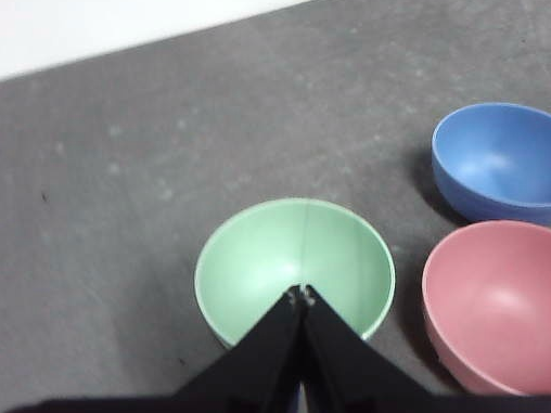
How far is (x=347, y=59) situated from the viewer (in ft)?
2.308

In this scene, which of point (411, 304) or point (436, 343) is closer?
point (436, 343)

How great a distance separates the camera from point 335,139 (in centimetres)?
58.6

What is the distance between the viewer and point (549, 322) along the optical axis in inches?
15.27

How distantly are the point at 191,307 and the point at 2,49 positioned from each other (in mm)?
492

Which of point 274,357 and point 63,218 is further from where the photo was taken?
point 63,218

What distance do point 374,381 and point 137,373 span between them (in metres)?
0.358

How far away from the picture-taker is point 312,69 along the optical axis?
0.690m

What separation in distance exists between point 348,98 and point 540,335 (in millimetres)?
371

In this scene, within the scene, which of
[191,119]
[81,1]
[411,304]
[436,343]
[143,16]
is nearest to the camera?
[436,343]

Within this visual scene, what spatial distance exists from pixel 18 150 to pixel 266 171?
296mm

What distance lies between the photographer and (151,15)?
748mm

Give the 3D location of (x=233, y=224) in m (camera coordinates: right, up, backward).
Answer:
(-0.034, -0.015, -0.407)

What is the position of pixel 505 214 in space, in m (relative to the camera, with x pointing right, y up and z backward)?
(0.203, -0.007, -0.427)

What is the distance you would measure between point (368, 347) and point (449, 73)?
64.9 cm

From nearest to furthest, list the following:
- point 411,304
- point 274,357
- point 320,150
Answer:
point 274,357, point 411,304, point 320,150

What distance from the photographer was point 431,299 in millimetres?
376

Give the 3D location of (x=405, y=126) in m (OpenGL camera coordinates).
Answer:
(0.159, 0.098, -0.595)

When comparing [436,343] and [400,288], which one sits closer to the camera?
[436,343]

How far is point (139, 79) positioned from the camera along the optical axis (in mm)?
694

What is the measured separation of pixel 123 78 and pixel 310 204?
0.408 m

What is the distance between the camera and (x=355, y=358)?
0.090 m

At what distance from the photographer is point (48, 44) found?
0.711 metres
